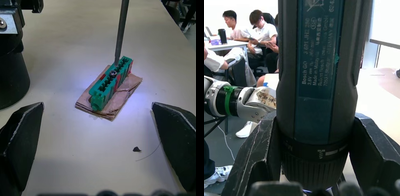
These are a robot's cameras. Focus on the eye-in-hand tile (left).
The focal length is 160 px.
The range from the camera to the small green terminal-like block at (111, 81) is 0.102 meters.
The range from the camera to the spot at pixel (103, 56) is 0.143 meters.
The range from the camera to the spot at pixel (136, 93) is 0.117 meters.
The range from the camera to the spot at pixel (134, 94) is 0.116 meters.
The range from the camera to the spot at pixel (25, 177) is 0.070 meters.
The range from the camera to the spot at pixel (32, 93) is 0.110 meters.
